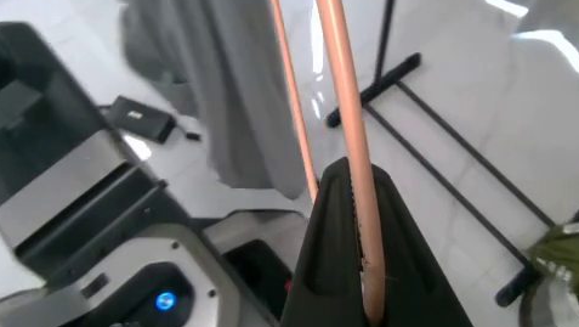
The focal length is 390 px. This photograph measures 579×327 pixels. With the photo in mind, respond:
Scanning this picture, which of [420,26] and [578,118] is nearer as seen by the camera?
[578,118]

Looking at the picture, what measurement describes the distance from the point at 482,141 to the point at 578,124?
1.062 feet

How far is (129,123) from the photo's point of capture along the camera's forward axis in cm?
128.4

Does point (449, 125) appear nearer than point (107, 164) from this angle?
No

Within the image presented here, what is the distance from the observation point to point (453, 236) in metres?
1.092

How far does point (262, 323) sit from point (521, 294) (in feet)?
3.030

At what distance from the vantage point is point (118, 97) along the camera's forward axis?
4.333 ft

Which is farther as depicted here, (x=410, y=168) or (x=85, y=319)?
(x=410, y=168)

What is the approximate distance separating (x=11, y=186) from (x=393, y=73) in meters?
1.122

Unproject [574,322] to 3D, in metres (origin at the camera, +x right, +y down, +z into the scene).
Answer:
(0.497, 0.277, 0.628)

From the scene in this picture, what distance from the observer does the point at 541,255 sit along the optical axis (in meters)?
0.660

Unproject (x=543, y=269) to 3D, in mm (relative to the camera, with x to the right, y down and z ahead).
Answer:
(462, 192, 669)

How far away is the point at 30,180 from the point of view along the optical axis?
1.425 ft

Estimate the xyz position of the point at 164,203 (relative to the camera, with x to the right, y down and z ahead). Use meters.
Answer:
(-0.134, 0.043, 0.432)

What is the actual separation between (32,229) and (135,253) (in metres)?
0.112

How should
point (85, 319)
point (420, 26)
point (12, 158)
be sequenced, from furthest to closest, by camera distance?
point (420, 26)
point (12, 158)
point (85, 319)

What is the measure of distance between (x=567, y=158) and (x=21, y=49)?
136.0 cm

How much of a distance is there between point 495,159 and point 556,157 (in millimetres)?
192

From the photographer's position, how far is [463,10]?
55.79 inches

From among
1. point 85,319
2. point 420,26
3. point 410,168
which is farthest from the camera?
point 420,26

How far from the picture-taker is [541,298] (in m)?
0.795

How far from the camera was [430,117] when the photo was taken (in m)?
1.255

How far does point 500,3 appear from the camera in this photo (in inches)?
55.25
